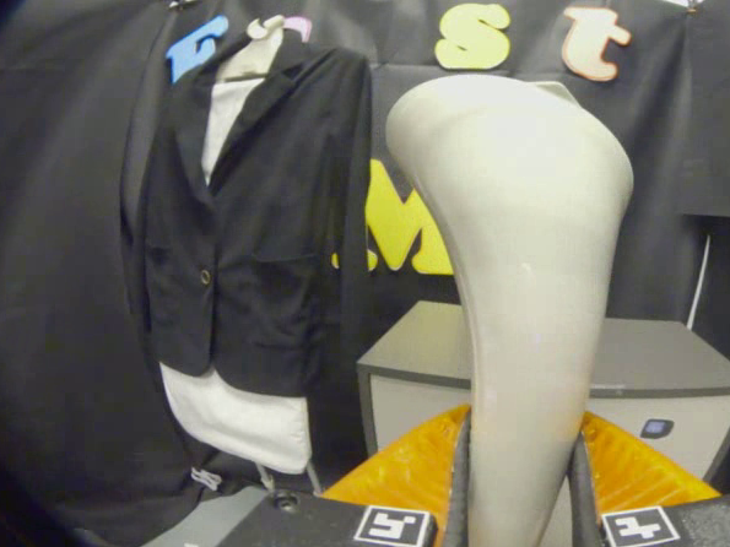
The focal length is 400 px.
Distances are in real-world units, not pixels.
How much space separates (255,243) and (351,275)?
0.161m

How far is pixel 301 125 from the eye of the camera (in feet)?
1.867

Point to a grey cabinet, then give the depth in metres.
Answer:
(658, 374), 0.397 metres

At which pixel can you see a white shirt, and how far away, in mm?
(241, 423), 608 mm

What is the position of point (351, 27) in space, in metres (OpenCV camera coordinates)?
(-0.125, -0.791, 0.948)

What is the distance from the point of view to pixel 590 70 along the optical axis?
0.758 meters

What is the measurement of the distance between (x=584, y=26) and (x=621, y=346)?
94.4 centimetres

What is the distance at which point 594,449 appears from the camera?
95 mm

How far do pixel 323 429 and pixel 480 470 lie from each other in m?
0.587

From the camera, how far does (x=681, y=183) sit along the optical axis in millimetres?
717

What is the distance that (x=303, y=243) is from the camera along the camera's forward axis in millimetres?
584

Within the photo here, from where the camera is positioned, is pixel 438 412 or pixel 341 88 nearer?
pixel 438 412

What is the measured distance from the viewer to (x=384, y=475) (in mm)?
98

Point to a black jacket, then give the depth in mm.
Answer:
(253, 221), 593 mm

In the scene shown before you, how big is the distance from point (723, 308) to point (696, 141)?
485 millimetres

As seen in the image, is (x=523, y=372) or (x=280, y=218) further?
(x=280, y=218)

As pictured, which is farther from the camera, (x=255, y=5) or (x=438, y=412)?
(x=255, y=5)

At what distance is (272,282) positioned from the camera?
59.1 cm

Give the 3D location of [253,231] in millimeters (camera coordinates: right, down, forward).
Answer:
(-179, -69, 594)

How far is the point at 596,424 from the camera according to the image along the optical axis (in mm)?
107

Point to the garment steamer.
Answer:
[517, 294]
